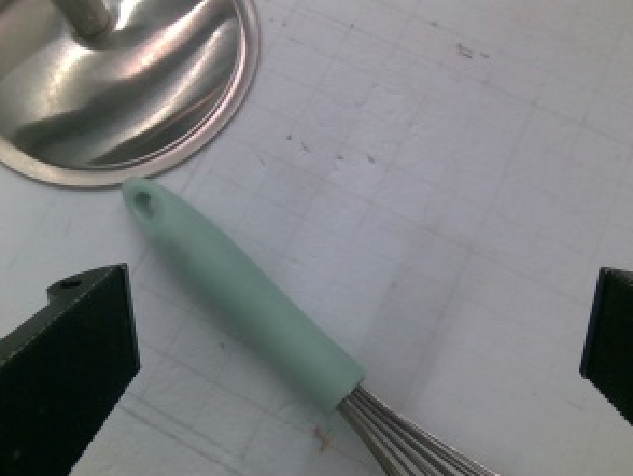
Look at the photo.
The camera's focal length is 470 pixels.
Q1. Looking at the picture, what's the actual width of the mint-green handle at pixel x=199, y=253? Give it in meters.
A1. Something like 0.025 meters.

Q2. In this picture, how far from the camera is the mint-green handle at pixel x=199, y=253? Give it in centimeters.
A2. Approximately 18.3 centimeters.

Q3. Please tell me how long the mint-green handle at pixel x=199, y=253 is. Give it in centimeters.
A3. That's around 12.4 centimeters.

